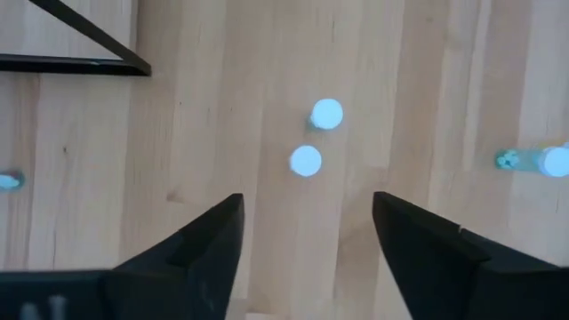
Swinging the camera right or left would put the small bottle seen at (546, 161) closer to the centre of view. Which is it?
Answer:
right
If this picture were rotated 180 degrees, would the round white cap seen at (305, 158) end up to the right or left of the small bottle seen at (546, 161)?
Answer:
right
